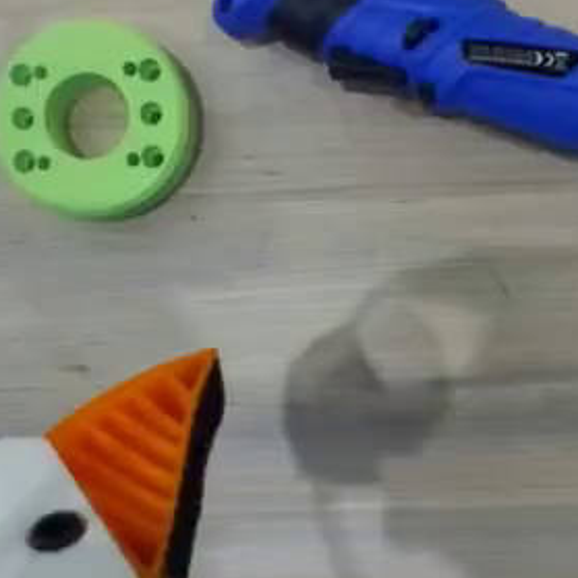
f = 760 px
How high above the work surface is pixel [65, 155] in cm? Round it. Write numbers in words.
two centimetres
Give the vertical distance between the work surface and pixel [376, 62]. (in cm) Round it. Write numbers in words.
three centimetres
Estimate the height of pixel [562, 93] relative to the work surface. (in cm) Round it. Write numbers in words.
four centimetres
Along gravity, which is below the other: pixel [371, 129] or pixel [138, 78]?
pixel [371, 129]
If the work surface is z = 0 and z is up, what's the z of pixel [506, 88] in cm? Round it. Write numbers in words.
four centimetres
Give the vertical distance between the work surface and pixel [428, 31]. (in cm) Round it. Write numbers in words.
four centimetres
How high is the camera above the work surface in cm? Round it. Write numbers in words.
thirty-six centimetres
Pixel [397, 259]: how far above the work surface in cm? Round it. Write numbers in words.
zero centimetres
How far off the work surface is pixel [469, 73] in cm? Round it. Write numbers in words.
four centimetres
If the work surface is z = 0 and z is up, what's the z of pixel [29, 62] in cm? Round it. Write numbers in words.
two centimetres
